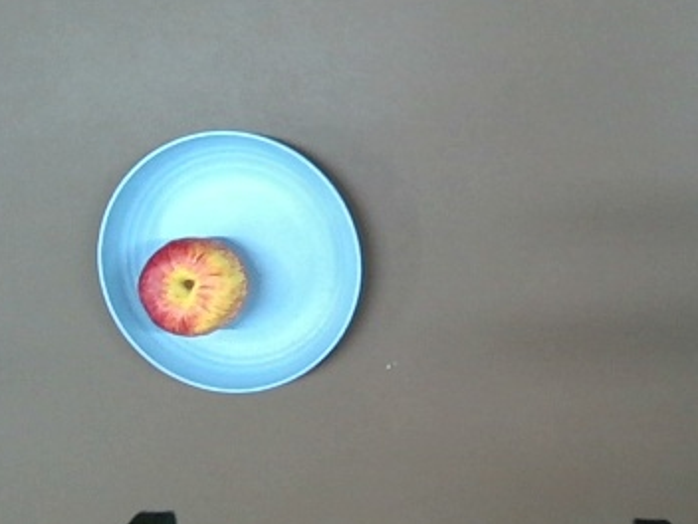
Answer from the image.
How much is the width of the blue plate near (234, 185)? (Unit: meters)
~0.198 meters
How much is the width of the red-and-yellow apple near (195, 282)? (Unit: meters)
~0.074 meters
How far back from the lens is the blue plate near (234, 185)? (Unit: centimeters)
~58.2 centimeters
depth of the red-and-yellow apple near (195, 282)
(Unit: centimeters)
~54.2 centimeters
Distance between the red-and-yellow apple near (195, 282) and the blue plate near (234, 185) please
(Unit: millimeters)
~85 millimeters
